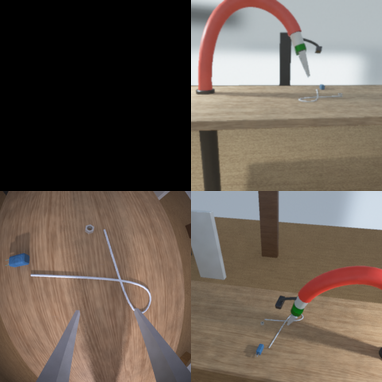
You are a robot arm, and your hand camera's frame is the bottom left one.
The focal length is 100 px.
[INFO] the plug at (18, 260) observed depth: 155 millimetres
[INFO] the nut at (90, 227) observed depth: 198 millimetres
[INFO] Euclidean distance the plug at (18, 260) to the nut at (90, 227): 178 millimetres
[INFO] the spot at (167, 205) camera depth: 984 millimetres
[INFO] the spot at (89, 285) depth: 211 millimetres
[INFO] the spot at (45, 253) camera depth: 191 millimetres
